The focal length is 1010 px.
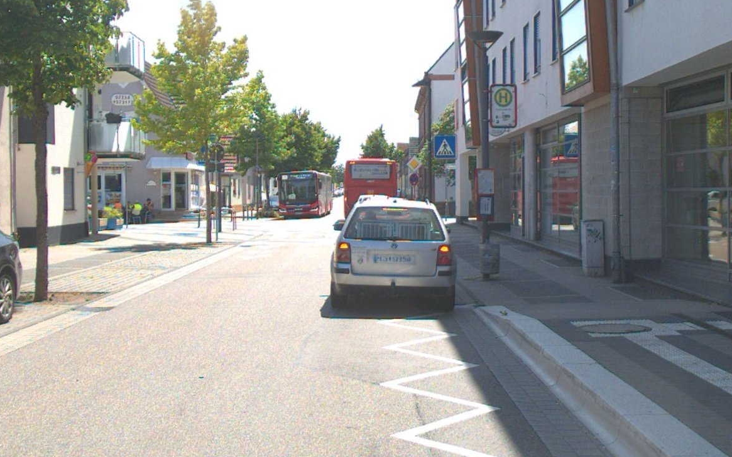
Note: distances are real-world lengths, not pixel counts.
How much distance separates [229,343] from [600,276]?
9065 millimetres

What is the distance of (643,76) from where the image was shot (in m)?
15.9

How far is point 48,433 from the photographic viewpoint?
667 centimetres

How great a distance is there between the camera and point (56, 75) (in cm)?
1609

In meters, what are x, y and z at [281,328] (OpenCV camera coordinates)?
(-0.96, 1.09, 11.68)

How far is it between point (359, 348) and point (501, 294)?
19.0ft

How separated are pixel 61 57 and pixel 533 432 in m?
12.3

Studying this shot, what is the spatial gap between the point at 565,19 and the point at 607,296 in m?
6.94

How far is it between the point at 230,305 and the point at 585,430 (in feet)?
26.9

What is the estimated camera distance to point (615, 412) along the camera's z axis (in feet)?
22.2

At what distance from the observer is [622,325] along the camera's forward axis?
10452mm

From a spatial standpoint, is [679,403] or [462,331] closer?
[679,403]

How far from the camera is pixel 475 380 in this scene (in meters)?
8.49

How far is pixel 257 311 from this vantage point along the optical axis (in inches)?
521

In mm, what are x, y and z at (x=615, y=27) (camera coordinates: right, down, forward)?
(4222, -3237, 17009)

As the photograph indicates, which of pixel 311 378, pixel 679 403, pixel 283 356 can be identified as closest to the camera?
pixel 679 403

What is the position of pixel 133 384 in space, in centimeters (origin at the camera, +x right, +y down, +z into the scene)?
(-190, 122, 840)

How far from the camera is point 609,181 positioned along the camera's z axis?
18247mm

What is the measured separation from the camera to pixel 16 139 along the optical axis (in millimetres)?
28537

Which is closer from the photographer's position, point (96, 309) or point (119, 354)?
point (119, 354)

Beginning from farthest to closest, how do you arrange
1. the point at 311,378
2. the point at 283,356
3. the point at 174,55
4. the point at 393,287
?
the point at 174,55 > the point at 393,287 > the point at 283,356 > the point at 311,378

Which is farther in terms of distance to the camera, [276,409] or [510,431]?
[276,409]

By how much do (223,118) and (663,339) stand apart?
24.7 metres
